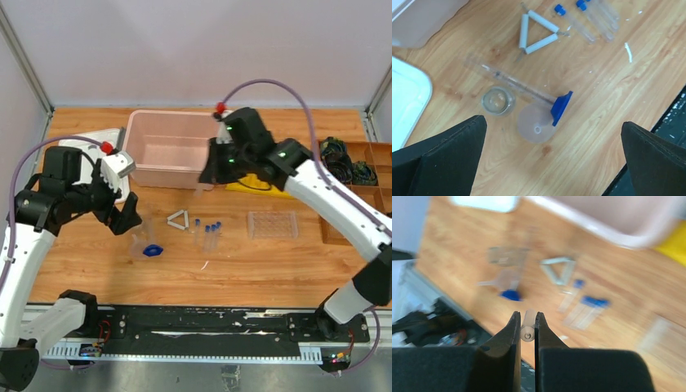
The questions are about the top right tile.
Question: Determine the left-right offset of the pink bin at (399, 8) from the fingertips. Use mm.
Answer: Left 150 mm

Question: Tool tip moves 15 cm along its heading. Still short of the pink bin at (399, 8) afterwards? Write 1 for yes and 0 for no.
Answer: 0

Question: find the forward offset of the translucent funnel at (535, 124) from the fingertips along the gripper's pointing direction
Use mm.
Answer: Roughly 120 mm

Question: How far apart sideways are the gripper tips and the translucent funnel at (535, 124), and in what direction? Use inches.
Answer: Left 1.2 in

